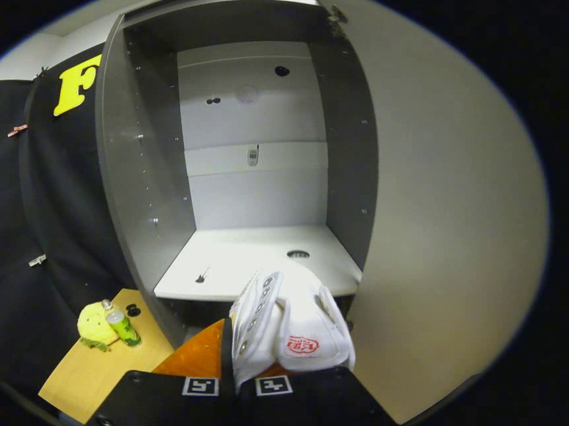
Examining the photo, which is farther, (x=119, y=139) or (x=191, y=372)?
(x=119, y=139)

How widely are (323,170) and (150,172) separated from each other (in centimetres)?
38.0

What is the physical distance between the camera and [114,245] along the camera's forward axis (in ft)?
1.949

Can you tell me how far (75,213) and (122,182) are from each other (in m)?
0.606

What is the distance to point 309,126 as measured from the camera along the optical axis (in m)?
0.482

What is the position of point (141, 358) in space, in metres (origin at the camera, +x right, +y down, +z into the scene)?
(-0.372, 0.469, 0.369)

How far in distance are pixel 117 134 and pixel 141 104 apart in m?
0.108

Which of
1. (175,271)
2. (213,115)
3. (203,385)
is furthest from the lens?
(213,115)

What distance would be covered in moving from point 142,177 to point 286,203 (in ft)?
1.109

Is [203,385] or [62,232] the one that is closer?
[203,385]

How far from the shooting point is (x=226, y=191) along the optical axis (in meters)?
0.501

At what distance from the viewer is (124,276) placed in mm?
629

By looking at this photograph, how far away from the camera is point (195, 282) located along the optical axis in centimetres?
29.8

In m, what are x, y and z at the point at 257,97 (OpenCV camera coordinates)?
(-0.046, -0.316, 0.445)

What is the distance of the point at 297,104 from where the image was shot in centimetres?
46.2

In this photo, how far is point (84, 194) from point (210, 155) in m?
0.532

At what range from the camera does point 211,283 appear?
30.1cm

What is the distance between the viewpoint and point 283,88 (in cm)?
44.5

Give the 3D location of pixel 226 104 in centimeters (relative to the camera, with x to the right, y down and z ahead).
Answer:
(-11.8, -29.8, 43.8)

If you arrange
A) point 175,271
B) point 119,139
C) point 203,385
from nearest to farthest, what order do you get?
point 203,385 < point 119,139 < point 175,271

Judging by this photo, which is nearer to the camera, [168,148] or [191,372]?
[191,372]

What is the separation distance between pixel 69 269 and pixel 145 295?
0.734 m

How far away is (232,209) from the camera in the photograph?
0.516 meters
